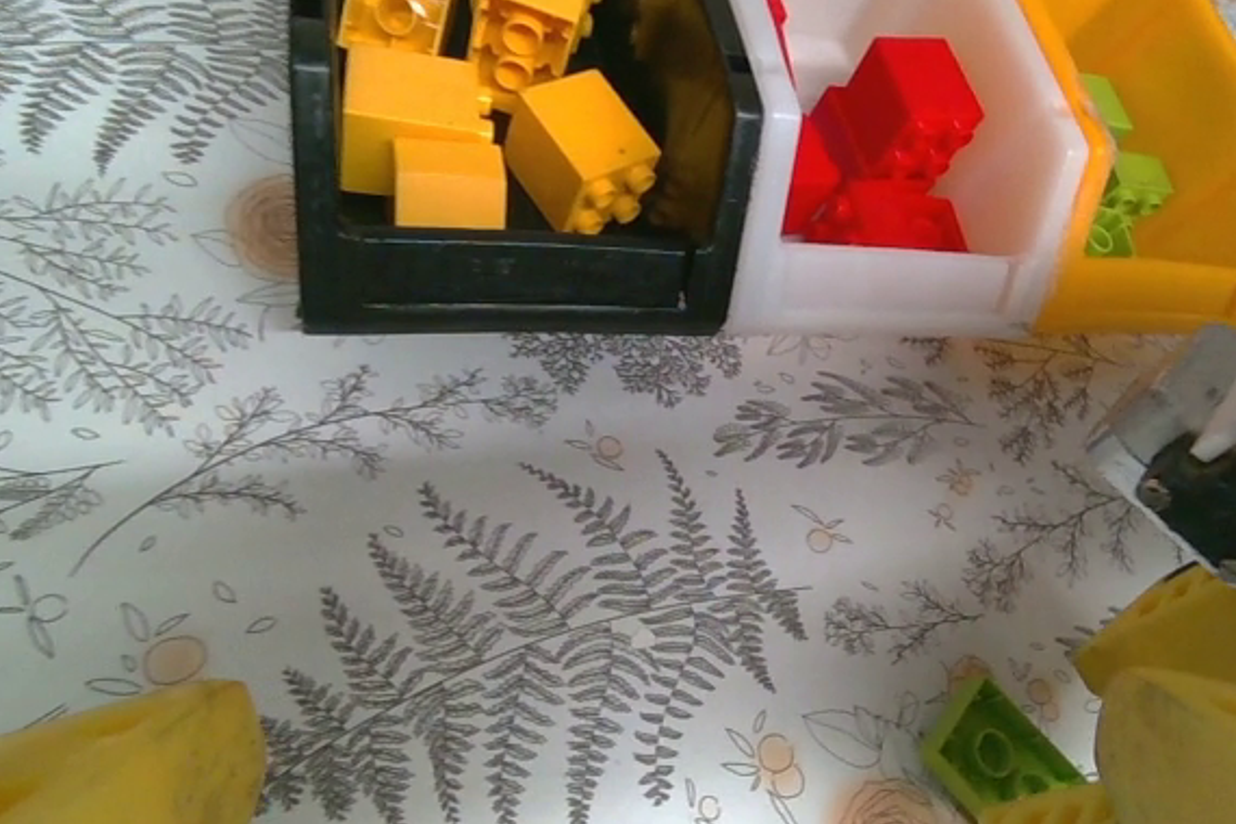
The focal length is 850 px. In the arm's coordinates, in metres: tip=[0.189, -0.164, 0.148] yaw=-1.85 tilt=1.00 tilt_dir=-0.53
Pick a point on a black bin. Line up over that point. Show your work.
Black bin: at (666, 40)
Where the gripper would land: (481, 797)
Gap right in the picture ≈ 0.030 m
Gap up in the picture ≈ 0.218 m
Picture right, in the arm's axes = (cos(yaw), sin(yaw)) = (cos(-1.85), sin(-1.85)) = (-0.276, -0.961)
Picture up, in the arm's axes = (-sin(yaw), cos(yaw)) = (0.961, -0.276)
Move = gap right · picture right + gap up · picture up = 0.030 · (-0.276, -0.961) + 0.218 · (0.961, -0.276) = (0.201, -0.089) m
New position = tip + move = (0.189, -0.164) + (0.201, -0.089) = (0.390, -0.253) m
Length of the move = √(0.201² + (-0.089)²) = 0.220 m
Lined up before the move (within 0.02 m)? 0.220 ≥ 0.02, so no
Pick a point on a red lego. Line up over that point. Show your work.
Red lego: at (874, 213)
Where the gripper would land: (481, 797)
Gap right in the picture ≈ 0.115 m
Gap up in the picture ≈ 0.185 m
Picture right, in the arm's axes = (cos(yaw), sin(yaw)) = (cos(-1.85), sin(-1.85)) = (-0.276, -0.961)
Picture up, in the arm's axes = (-sin(yaw), cos(yaw)) = (0.961, -0.276)
Move = gap right · picture right + gap up · picture up = 0.115 · (-0.276, -0.961) + 0.185 · (0.961, -0.276) = (0.146, -0.162) m
New position = tip + move = (0.189, -0.164) + (0.146, -0.162) = (0.335, -0.326) m
Length of the move = √(0.146² + (-0.162)²) = 0.218 m
Lined up before the move (within 0.02 m)? 0.218 ≥ 0.02, so no
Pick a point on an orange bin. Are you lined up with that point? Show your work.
Orange bin: at (1115, 3)
Where the gripper would land: (481, 797)
Gap right in the picture ≈ 0.250 m
Gap up in the picture ≈ 0.330 m
Picture right, in the arm's axes = (cos(yaw), sin(yaw)) = (cos(-1.85), sin(-1.85)) = (-0.276, -0.961)
Picture up, in the arm's axes = (-sin(yaw), cos(yaw)) = (0.961, -0.276)
Move = gap right · picture right + gap up · picture up = 0.250 · (-0.276, -0.961) + 0.330 · (0.961, -0.276) = (0.248, -0.331) m
New position = tip + move = (0.189, -0.164) + (0.248, -0.331) = (0.437, -0.495) m
Length of the move = √(0.248² + (-0.331)²) = 0.414 m
Lined up (within 0.02 m)? 0.414 ≥ 0.02, so no
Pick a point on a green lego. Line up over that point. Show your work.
Green lego: at (985, 749)
Where the gripper would land: (481, 797)
Gap right in the picture ≈ 0.144 m
Gap up in the picture ≈ 0.013 m
Picture right, in the arm's axes = (cos(yaw), sin(yaw)) = (cos(-1.85), sin(-1.85)) = (-0.276, -0.961)
Picture up, in the arm's axes = (-sin(yaw), cos(yaw)) = (0.961, -0.276)
Move = gap right · picture right + gap up · picture up = 0.144 · (-0.276, -0.961) + 0.013 · (0.961, -0.276) = (-0.027, -0.142) m
New position = tip + move = (0.189, -0.164) + (-0.027, -0.142) = (0.162, -0.306) m
Length of the move = √((-0.027)² + (-0.142)²) = 0.145 m
Lined up before the move (within 0.02 m)? 0.145 ≥ 0.02, so no
